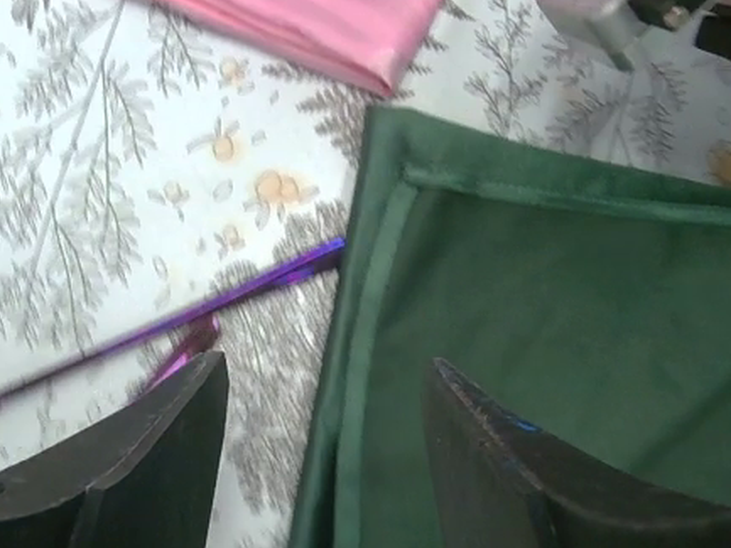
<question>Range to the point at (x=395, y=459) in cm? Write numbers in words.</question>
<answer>Twenty-five centimetres</answer>
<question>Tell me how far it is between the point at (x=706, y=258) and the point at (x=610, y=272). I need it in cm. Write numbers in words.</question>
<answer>Four centimetres</answer>
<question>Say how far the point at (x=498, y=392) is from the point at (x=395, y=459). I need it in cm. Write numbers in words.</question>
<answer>Five centimetres</answer>
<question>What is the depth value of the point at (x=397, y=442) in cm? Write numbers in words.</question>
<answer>Twenty-five centimetres</answer>
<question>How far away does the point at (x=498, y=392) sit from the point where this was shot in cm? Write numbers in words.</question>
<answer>Twenty-six centimetres</answer>
